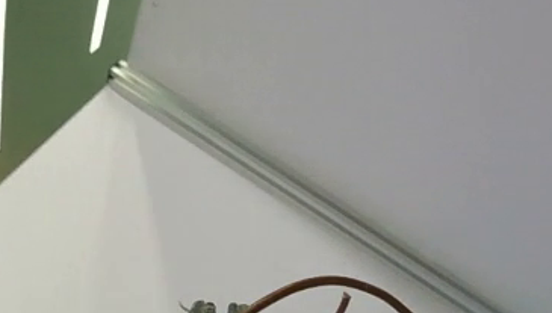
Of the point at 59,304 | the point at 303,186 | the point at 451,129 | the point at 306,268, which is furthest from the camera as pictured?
the point at 303,186

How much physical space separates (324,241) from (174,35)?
34.9 cm

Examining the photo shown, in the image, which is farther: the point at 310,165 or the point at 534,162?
the point at 310,165

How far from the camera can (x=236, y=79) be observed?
0.891 m

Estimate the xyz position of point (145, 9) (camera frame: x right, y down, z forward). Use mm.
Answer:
(-176, -194, 891)

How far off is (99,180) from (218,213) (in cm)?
16.7

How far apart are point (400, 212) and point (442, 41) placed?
10.10 inches

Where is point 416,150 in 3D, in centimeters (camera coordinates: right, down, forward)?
(17.2, -0.5, 83.0)

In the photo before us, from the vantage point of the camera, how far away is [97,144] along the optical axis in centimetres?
89.4

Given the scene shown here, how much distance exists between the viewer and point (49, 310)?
0.715m

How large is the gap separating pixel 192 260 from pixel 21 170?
0.250 meters

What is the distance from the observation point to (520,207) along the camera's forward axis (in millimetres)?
814

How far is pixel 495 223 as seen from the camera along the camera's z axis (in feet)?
2.760

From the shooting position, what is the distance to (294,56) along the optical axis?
0.834 metres

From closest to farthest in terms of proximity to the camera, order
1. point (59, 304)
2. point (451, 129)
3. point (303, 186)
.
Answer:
point (59, 304) → point (451, 129) → point (303, 186)

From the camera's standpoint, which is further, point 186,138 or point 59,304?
point 186,138

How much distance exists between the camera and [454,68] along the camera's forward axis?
0.750 meters

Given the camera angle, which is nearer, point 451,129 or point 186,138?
point 451,129

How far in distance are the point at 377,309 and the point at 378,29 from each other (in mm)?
368

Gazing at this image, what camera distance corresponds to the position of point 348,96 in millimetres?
829

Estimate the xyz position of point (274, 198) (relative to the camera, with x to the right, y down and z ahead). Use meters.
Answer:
(-0.004, 0.062, 0.941)

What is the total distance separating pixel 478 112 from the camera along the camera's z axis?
767mm

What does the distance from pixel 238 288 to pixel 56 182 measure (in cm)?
27.2
